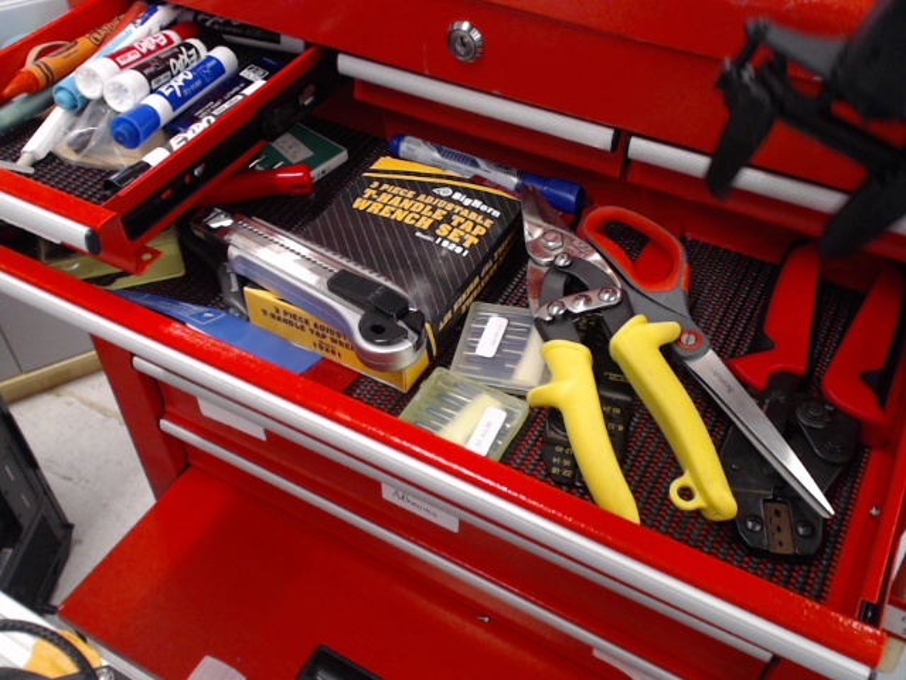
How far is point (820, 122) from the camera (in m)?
0.323
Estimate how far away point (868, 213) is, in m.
0.332
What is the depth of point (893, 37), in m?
0.285
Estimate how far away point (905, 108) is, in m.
0.299
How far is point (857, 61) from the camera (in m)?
0.296
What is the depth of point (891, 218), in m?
0.326
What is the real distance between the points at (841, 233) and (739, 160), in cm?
5.7
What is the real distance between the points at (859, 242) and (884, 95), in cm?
6.3
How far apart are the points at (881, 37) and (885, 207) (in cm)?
6.6
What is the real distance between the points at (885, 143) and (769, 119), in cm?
4.5
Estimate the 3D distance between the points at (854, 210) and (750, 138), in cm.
6.3
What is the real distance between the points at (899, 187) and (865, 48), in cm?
5.5
